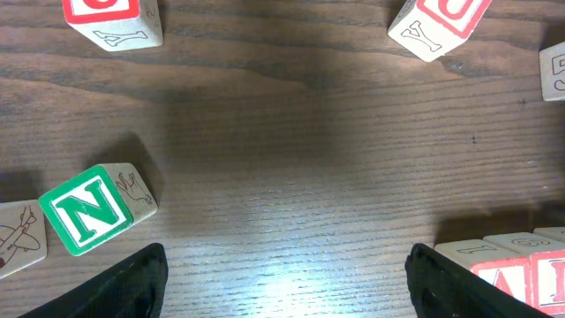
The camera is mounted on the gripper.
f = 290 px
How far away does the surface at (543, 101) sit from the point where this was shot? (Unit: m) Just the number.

0.169

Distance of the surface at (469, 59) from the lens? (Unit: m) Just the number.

0.164

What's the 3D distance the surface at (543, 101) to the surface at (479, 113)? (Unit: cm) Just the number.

4.1

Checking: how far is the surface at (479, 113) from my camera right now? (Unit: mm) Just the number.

165

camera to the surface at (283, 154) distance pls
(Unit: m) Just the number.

0.155

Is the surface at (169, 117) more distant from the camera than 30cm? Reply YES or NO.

NO

